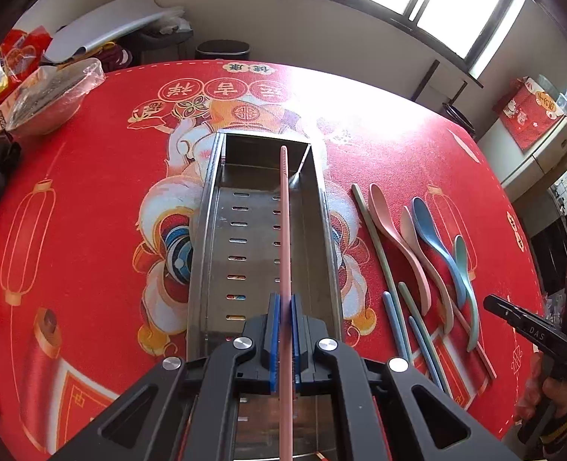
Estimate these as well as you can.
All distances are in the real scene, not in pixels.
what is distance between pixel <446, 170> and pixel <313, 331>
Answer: About 422 millimeters, straight-line.
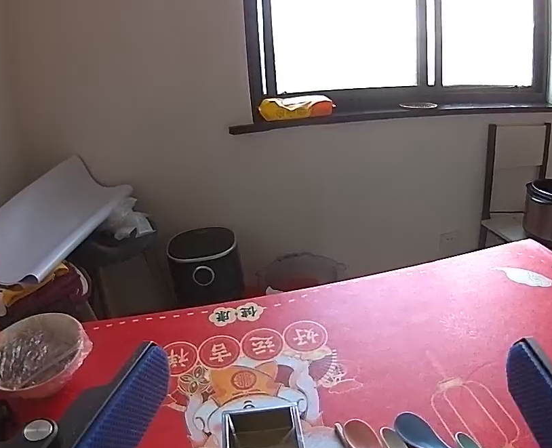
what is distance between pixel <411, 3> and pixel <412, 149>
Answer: About 595 millimeters, straight-line.
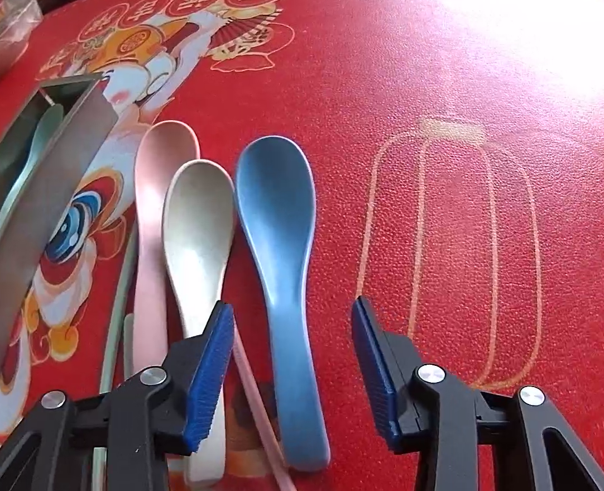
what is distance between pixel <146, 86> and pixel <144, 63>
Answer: About 39 millimeters, straight-line.
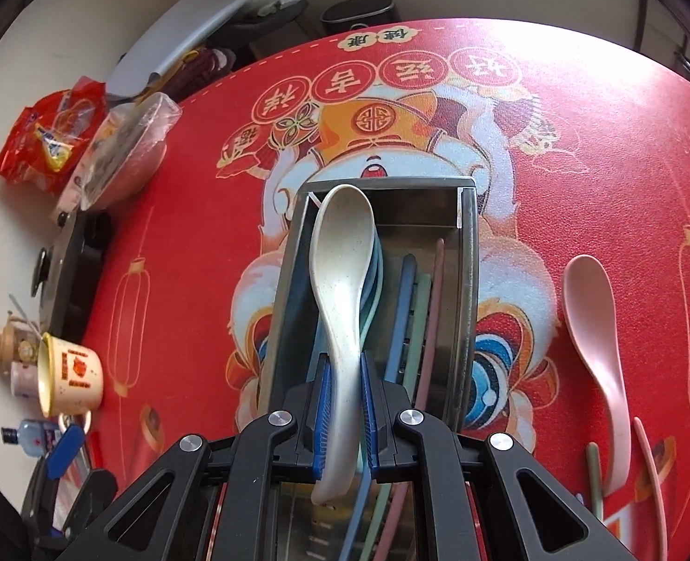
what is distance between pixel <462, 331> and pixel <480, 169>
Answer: About 121 millimeters, straight-line.
